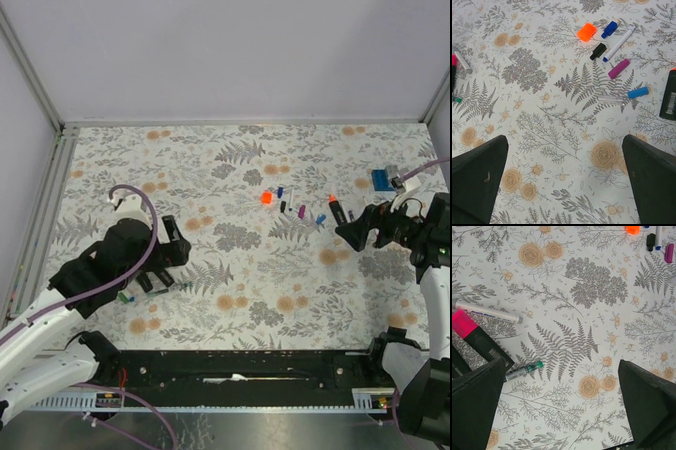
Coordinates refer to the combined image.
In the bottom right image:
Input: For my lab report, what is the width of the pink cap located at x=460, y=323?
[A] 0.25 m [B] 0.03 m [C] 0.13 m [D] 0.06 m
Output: B
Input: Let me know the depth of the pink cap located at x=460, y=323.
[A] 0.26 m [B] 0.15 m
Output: A
